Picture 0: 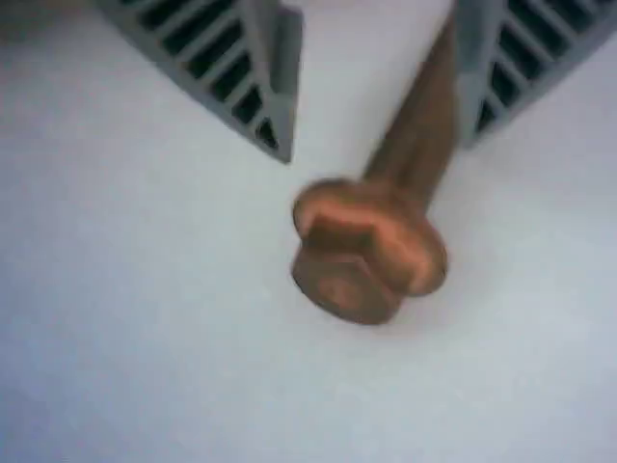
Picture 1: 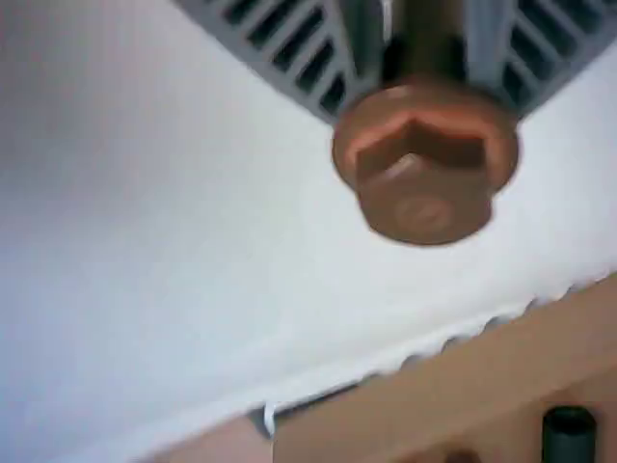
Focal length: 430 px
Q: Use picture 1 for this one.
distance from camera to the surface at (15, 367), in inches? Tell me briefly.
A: Estimated at 12 in.
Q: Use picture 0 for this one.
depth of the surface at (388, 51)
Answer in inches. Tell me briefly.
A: About 5 in.
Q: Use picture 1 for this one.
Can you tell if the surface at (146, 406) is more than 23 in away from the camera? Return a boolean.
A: false
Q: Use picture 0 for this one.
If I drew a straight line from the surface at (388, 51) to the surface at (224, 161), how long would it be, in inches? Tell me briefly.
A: About 3 in, straight-line.
